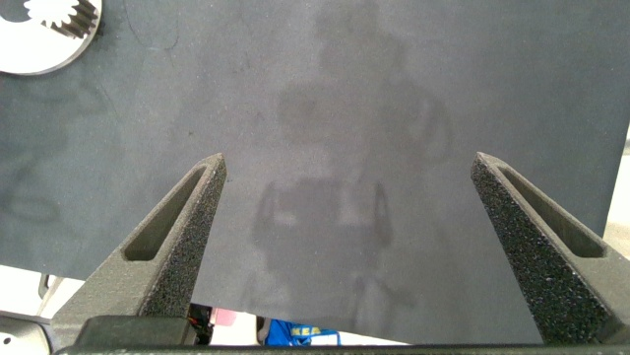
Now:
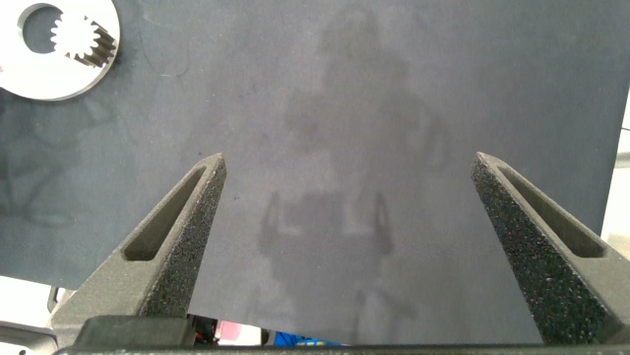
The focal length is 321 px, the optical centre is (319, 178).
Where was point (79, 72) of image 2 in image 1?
[57, 43]
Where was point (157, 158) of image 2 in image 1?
[144, 137]
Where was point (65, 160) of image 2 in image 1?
[46, 139]
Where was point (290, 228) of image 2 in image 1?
[287, 212]
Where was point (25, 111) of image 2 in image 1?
[1, 86]
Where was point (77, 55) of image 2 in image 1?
[54, 24]
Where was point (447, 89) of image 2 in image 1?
[452, 66]
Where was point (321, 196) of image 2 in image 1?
[319, 179]
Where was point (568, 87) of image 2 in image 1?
[579, 66]
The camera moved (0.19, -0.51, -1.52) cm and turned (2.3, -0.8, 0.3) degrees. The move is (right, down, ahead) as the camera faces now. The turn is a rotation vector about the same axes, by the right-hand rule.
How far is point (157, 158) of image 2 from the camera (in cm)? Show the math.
Match in image 1: (144, 137)
Lens distortion: small
Corrected for the turn = (144, 137) rotated by (-2.3, 0.8, -0.3) degrees = (150, 151)
Parallax in x = 150 - 157 = -7 px, too small to triangulate
Depth: about 32.0 cm
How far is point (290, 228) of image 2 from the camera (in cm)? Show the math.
Match in image 1: (287, 212)
Lens distortion: small
Corrected for the turn = (287, 212) rotated by (-2.3, 0.8, -0.3) degrees = (292, 225)
Parallax in y = 225 - 228 = -3 px, too small to triangulate
Depth: about 32.2 cm
